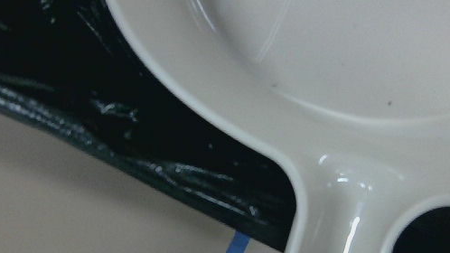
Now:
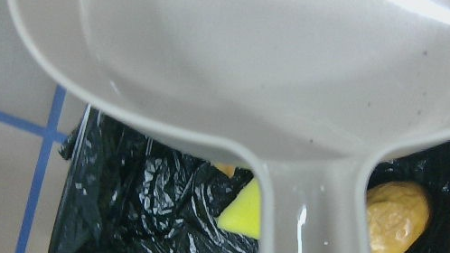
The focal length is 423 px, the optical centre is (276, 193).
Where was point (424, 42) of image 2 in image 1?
out of view
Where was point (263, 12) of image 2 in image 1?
out of view
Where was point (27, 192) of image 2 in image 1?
out of view
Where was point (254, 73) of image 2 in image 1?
out of view
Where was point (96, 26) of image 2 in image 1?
out of view
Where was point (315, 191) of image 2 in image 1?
moved
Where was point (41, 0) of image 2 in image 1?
out of view
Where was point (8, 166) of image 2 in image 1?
out of view
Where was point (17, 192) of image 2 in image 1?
out of view
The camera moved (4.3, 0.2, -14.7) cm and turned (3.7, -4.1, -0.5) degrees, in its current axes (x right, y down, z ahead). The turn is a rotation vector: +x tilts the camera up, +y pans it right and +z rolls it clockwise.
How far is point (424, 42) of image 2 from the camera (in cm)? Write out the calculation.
In image 1: out of view, so can't triangulate
Estimated depth ≈ 19.7 cm
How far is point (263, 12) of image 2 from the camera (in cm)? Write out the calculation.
In image 1: out of view, so can't triangulate
Estimated depth ≈ 19.9 cm
